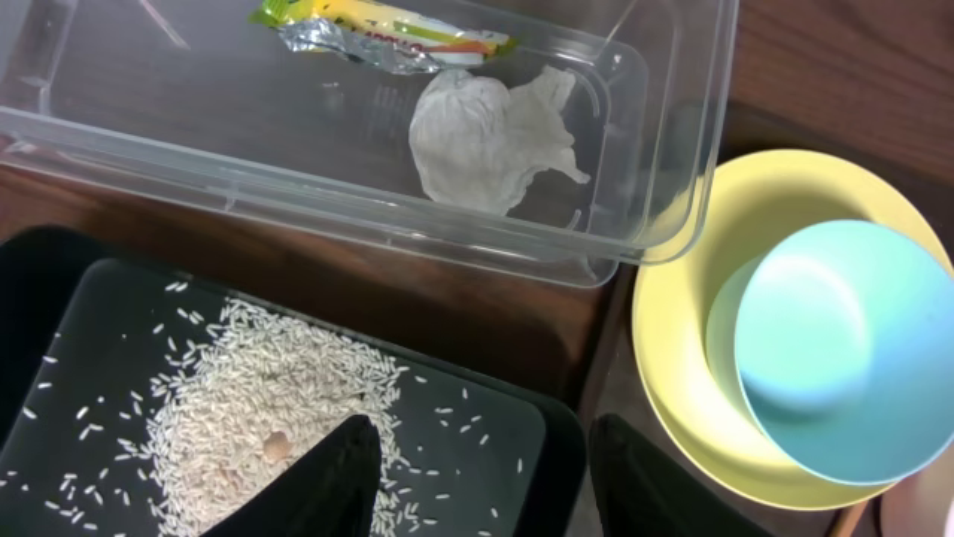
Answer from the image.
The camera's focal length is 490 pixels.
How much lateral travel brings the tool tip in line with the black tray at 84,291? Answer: Left by 19.9 centimetres.
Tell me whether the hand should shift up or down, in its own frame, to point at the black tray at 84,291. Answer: Down.
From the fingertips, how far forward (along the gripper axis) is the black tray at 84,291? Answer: About 14.1 centimetres.
